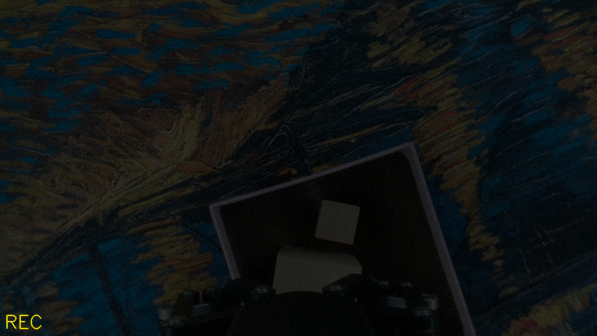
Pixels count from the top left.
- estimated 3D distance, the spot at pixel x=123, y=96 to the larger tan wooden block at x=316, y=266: 21.8 cm
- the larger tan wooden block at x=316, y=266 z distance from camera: 30.0 cm
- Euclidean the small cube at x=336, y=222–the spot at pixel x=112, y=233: 19.1 cm
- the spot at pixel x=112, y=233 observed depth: 35.8 cm
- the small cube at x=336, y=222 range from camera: 32.8 cm
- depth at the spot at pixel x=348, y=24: 36.3 cm
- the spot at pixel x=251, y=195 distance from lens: 28.7 cm
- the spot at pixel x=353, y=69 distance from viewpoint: 36.3 cm
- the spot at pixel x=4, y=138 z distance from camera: 36.0 cm
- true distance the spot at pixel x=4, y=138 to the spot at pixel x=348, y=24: 31.0 cm
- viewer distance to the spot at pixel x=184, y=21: 35.9 cm
